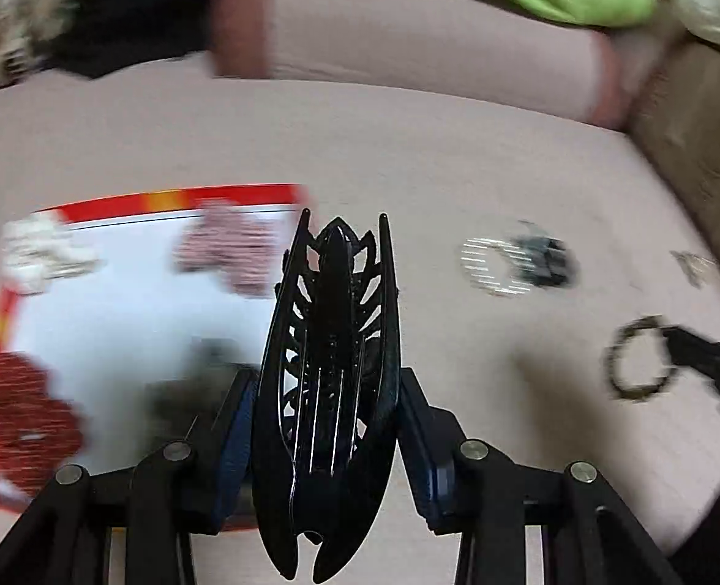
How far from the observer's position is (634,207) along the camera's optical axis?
1.545 ft

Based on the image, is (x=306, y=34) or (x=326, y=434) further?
(x=306, y=34)

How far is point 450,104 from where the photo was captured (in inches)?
20.69

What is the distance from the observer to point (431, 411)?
0.10 metres

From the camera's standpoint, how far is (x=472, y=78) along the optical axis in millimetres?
550

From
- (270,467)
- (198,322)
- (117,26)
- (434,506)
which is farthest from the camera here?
(117,26)

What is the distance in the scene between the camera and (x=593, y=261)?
1.259 feet

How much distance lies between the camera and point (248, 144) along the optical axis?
1.278 ft

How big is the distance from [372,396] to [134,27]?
0.67 m

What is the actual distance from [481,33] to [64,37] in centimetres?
74.5

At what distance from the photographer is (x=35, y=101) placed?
14.84 inches

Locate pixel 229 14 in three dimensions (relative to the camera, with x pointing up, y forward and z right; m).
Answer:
(0.429, 0.440, -0.191)

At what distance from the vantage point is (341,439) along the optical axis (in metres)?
0.10

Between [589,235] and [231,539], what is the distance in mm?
479

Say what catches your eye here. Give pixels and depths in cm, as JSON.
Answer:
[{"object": "scrunchie", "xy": [641, 359], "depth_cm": 31.7}, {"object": "red-edged white tray", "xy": [133, 203], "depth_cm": 28.2}]

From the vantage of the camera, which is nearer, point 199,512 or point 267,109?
point 199,512

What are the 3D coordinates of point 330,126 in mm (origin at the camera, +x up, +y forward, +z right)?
(204, 432, -33)

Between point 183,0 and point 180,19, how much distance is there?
40mm
